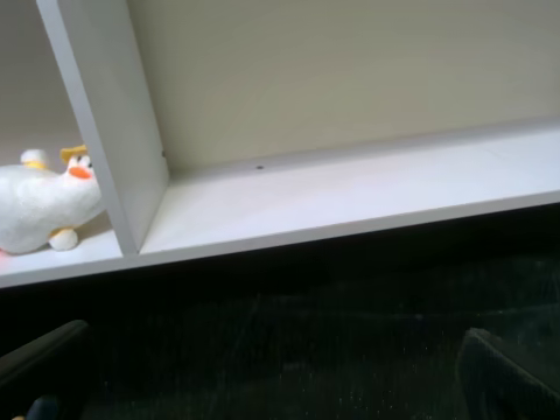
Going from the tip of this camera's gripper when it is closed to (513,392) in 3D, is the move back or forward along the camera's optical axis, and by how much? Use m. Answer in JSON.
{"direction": "back", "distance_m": 0.023}

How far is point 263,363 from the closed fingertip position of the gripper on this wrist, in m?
0.232

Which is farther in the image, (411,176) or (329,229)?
(411,176)

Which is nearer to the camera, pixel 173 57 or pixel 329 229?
pixel 329 229

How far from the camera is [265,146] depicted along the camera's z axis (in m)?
0.447

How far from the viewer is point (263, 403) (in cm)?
27.8

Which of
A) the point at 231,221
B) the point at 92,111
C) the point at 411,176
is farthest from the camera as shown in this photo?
the point at 411,176

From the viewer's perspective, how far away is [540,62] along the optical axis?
0.443 metres

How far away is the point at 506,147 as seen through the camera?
1.365 ft

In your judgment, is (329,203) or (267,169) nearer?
(329,203)

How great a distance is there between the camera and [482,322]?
324 mm

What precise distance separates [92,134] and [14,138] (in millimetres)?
201

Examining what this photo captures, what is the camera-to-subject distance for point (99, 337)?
0.359 m

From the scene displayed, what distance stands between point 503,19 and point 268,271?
0.375 m

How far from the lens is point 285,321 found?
351mm

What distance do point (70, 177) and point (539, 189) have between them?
398 millimetres

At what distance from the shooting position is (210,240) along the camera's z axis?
1.021 feet

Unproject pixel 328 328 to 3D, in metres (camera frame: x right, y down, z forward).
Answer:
(0.043, 0.105, 0.337)

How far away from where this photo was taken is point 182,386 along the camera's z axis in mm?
298

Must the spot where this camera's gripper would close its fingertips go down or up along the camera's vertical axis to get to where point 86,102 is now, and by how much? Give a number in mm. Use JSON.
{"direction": "up", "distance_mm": 102}

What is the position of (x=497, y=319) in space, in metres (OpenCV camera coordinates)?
(0.186, 0.093, 0.326)

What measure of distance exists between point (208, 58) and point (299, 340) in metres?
0.291

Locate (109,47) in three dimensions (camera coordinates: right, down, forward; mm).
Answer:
(-133, -127, 297)

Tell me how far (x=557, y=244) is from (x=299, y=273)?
10.99 inches

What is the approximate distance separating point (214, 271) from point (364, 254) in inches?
6.70

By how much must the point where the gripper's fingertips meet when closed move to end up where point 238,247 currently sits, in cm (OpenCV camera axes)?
(-3.3, 0.0, 21.5)

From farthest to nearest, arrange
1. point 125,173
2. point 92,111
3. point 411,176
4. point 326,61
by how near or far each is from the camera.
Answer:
point 326,61, point 411,176, point 125,173, point 92,111
